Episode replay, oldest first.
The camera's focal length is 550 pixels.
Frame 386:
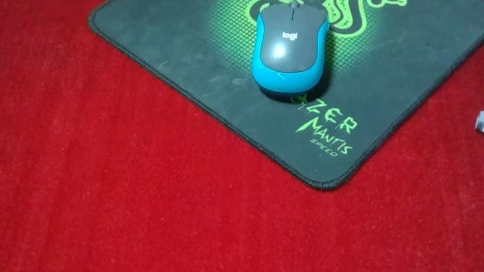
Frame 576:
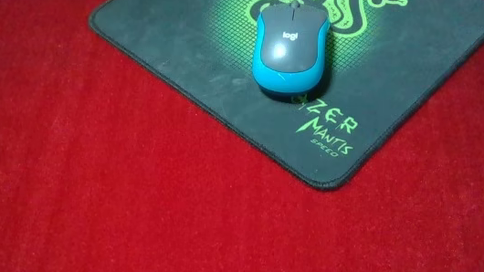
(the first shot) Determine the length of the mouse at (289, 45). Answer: About 7.6 centimeters
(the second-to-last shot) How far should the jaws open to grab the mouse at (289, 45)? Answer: About 5.4 centimeters
